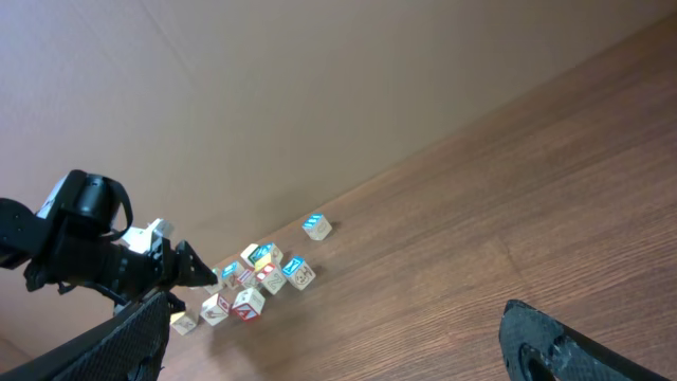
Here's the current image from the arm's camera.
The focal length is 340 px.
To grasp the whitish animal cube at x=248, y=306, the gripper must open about 42 millimeters.
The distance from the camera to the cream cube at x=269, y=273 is 488 millimeters.
